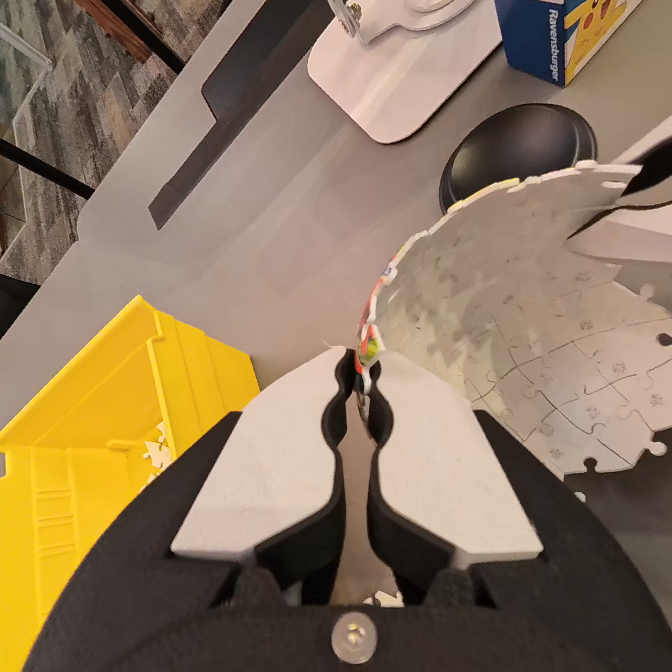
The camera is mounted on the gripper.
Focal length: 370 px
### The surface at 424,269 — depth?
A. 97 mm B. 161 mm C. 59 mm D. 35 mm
B

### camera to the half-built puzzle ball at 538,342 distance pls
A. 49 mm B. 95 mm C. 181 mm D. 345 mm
C

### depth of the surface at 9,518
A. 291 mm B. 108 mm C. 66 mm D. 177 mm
A

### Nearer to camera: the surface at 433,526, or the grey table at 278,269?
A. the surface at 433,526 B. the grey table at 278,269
A

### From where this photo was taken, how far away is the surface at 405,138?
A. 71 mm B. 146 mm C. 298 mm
C

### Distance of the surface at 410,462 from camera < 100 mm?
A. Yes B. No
A

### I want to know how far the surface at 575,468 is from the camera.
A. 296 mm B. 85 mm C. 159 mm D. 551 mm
C

